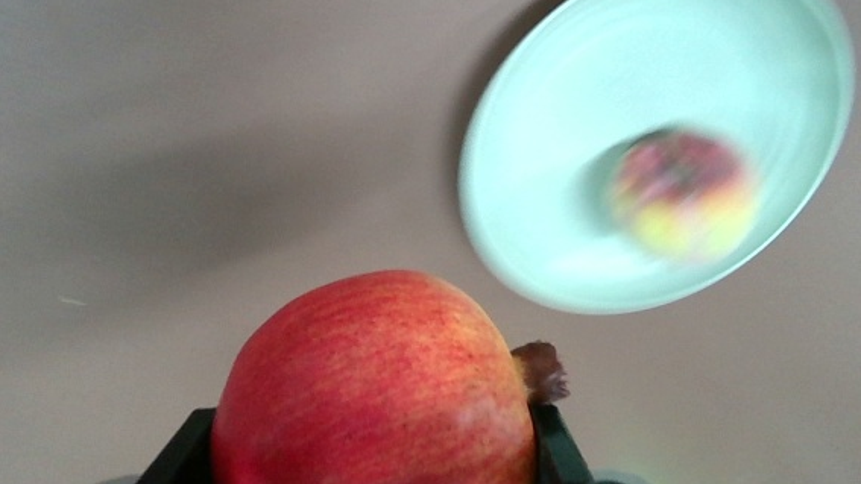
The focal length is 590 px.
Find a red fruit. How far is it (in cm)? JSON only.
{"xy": [375, 448], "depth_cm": 11.5}
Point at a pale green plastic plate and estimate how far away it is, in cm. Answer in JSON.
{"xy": [720, 40], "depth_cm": 32.2}
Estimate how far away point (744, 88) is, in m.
0.340
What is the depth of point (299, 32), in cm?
30.2
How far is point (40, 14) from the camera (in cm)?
28.4
